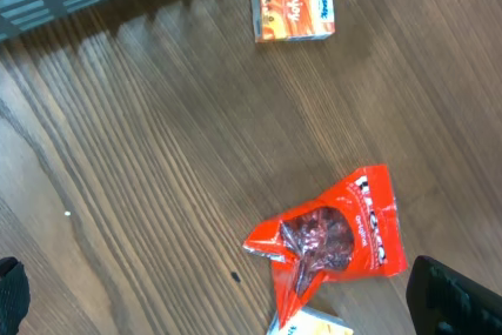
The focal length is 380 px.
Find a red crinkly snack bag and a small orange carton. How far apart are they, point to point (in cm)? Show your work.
Red crinkly snack bag: pixel (335, 238), depth ≈ 34.5 cm
Small orange carton: pixel (292, 11), depth ≈ 35.1 cm
Difference in the image plane ≈ 21.1 cm
Depth difference = 35.1 - 34.5 = 0.6 cm
Straight-line distance = sqrt(difference in the image plane^2 + depth difference^2) = sqrt(21.1^2 + 0.6^2) = 21.1 cm
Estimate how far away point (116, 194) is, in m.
0.34
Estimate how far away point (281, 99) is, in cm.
37.8
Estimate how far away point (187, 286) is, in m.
0.36
